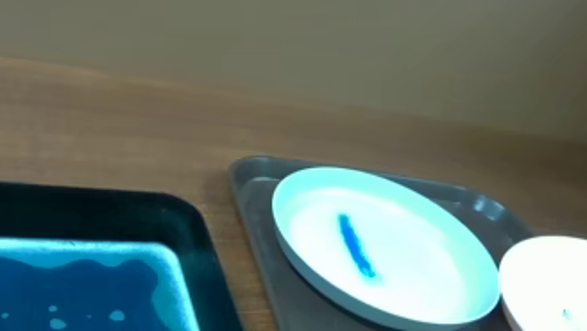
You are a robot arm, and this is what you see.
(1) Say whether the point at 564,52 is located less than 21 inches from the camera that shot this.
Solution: no
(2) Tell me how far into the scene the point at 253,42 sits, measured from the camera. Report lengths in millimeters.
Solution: Depth: 642 millimeters.
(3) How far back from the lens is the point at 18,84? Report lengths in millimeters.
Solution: Looks like 512 millimeters.
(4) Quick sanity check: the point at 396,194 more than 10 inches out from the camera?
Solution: yes
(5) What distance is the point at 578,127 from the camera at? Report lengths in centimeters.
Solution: It's 90.2 centimeters away.
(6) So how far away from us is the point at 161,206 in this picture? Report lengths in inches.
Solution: That's 14.2 inches.
